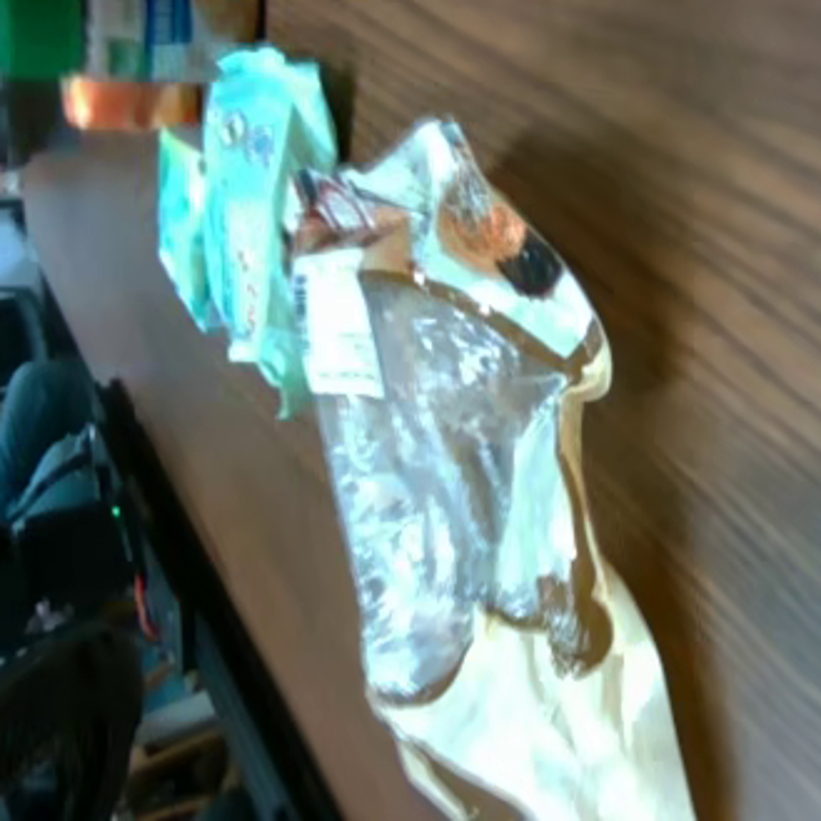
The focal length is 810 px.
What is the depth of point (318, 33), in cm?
27.9
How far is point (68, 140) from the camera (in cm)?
64.4
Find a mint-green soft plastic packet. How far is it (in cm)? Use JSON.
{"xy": [270, 126], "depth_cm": 27.0}
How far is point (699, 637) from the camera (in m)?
0.181
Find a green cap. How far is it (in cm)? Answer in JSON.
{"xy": [38, 11], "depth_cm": 25.9}
